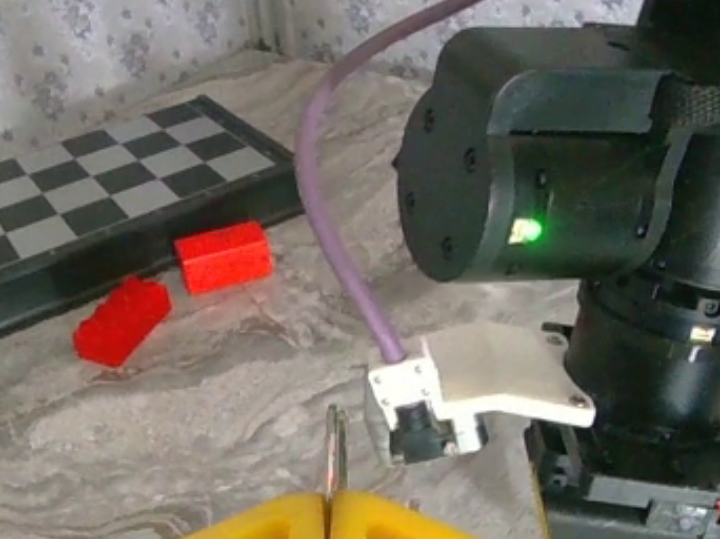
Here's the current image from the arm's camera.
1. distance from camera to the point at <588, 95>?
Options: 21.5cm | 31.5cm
21.5cm
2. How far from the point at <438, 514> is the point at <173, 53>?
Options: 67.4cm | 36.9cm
67.4cm
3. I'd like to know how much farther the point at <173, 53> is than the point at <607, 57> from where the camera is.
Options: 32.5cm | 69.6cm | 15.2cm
69.6cm
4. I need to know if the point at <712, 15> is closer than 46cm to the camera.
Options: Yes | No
Yes
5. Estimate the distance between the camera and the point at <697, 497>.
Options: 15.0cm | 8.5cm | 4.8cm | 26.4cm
26.4cm
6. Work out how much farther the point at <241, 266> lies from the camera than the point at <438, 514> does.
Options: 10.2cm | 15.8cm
15.8cm
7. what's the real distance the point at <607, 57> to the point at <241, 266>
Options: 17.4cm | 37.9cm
37.9cm
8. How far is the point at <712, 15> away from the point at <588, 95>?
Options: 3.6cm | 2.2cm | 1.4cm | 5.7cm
5.7cm
